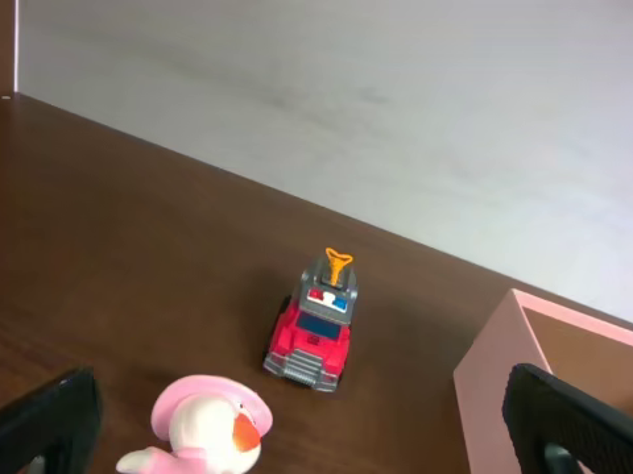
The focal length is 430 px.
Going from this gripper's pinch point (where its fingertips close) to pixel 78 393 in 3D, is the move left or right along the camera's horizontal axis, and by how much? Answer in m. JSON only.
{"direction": "left", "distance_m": 0.045}

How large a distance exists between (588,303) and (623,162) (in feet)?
0.70

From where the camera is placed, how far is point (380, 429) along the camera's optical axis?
317mm

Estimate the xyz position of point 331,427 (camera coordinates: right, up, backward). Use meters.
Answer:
(0.011, -0.136, -0.304)

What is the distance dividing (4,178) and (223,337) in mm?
306

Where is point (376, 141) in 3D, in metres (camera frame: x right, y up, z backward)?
(0.081, 0.130, -0.587)

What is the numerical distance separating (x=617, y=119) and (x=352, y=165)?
32.9 cm

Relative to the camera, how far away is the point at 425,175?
1.954ft

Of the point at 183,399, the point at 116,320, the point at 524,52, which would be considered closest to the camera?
the point at 183,399

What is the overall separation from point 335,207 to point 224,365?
360 millimetres

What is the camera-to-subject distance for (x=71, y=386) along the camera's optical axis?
0.273 ft

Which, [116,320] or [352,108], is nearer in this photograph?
[116,320]

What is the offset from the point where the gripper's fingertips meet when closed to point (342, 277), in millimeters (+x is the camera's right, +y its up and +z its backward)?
(23, 2, -244)

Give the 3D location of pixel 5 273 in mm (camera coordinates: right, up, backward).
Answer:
(-244, -29, -327)

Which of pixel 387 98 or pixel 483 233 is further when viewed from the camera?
pixel 483 233

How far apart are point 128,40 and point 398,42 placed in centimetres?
37.1

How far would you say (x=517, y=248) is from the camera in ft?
2.03

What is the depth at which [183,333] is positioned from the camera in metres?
0.34

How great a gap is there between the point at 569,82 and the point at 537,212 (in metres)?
0.17

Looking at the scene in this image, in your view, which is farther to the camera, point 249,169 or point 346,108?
point 249,169

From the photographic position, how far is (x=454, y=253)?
2.093 ft

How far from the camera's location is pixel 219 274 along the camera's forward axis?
41.7cm

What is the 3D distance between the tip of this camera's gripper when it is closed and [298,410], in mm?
232

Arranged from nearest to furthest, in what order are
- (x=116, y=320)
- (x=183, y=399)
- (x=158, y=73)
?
(x=183, y=399) < (x=116, y=320) < (x=158, y=73)

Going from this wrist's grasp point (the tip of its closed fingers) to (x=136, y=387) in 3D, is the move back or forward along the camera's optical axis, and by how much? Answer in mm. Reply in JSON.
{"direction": "forward", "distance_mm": 185}

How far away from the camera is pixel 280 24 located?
1.795 ft

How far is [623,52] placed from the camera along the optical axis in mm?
497
